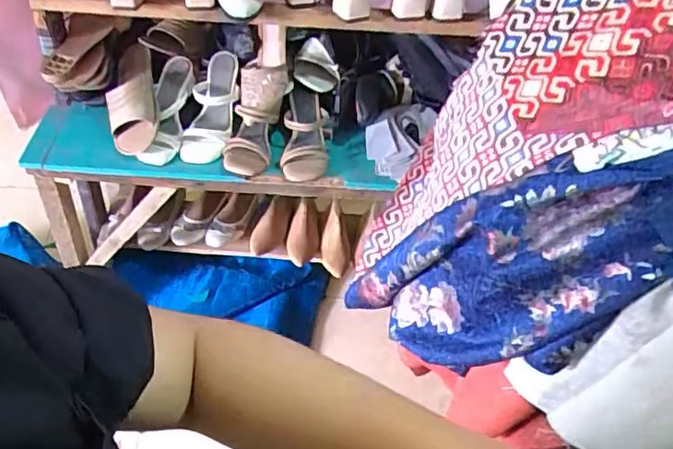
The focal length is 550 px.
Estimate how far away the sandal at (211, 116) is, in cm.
105.6
